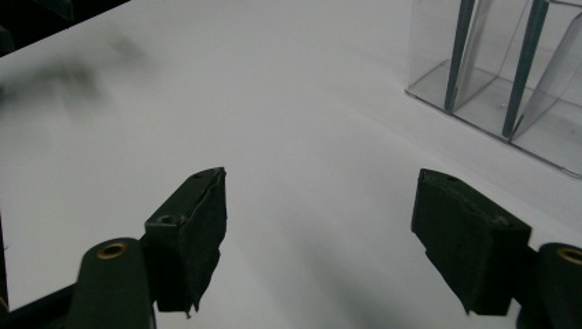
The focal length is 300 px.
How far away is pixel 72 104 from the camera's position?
13.34 inches

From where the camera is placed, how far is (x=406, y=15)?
0.307 metres

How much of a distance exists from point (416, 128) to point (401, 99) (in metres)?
0.033

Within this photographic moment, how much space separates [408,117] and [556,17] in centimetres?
9.8

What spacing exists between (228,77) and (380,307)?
9.78 inches

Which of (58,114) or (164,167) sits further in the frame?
(58,114)

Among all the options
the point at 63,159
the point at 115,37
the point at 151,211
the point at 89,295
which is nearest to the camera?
the point at 89,295

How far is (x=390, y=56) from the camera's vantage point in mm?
268

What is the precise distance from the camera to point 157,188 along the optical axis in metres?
0.225

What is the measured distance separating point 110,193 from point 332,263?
0.182m

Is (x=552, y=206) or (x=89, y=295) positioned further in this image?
(x=552, y=206)

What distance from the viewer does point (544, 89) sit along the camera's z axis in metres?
0.154

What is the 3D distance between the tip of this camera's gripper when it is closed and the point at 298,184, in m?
0.088

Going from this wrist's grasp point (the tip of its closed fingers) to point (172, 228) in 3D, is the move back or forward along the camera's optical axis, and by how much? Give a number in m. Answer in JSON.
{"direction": "back", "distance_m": 0.047}

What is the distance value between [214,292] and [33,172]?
0.234 m

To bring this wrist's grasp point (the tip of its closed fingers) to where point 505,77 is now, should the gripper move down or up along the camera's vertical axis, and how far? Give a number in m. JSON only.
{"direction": "up", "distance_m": 0.055}

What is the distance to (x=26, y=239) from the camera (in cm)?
22.2

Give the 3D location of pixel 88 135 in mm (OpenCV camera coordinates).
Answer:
(-200, -29, 293)

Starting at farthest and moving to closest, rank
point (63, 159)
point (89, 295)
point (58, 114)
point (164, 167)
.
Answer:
1. point (58, 114)
2. point (63, 159)
3. point (164, 167)
4. point (89, 295)

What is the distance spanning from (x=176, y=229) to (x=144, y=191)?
183 mm

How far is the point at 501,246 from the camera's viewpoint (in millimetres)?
65

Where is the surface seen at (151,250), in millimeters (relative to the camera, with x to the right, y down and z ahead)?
(-31, 19, 67)

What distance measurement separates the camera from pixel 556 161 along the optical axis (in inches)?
6.68

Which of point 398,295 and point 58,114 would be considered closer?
point 398,295

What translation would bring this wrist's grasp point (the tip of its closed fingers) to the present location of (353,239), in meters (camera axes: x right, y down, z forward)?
(0.026, 0.036, 0.055)

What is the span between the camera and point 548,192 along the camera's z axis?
0.162m

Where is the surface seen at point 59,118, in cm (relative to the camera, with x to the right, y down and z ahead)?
(-25.4, -5.1, 32.6)
